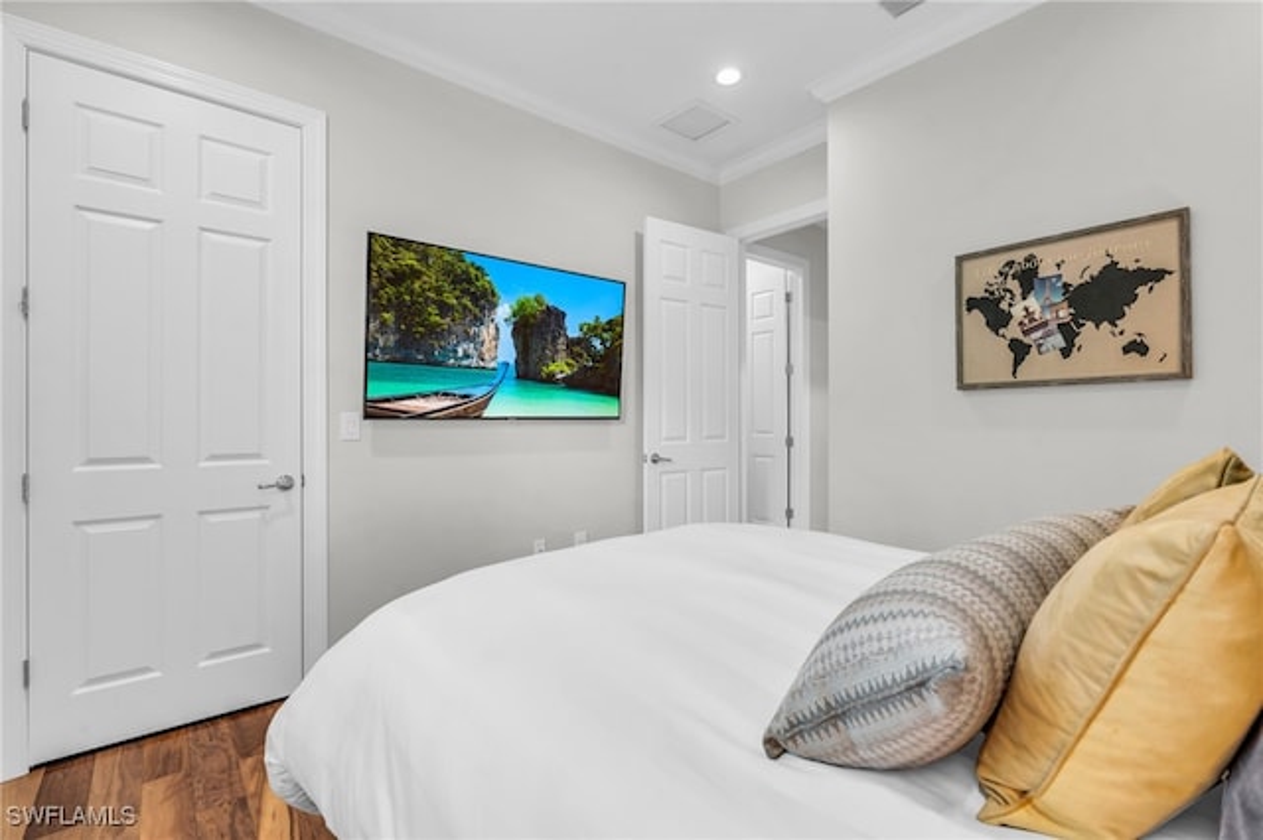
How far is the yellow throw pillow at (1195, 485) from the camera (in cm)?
110.8
